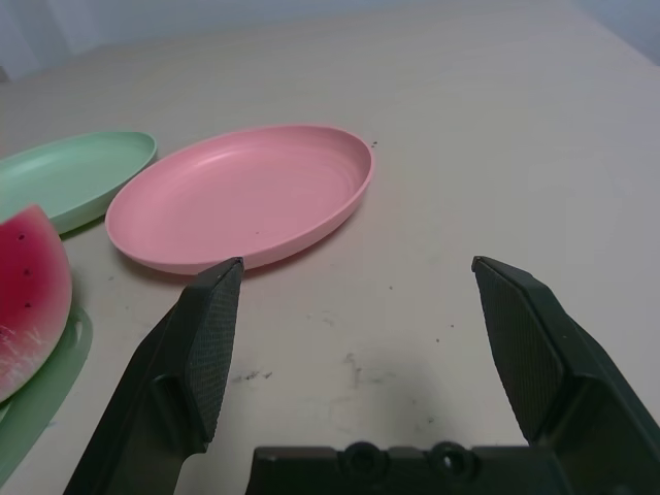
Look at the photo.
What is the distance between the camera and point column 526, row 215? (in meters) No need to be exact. Around 0.24 m
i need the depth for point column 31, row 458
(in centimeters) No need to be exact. Around 16 cm
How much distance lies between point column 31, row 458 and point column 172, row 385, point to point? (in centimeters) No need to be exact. Around 13 cm
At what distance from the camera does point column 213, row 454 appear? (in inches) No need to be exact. Around 6 in
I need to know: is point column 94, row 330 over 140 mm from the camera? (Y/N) Y
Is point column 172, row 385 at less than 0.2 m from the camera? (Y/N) Y
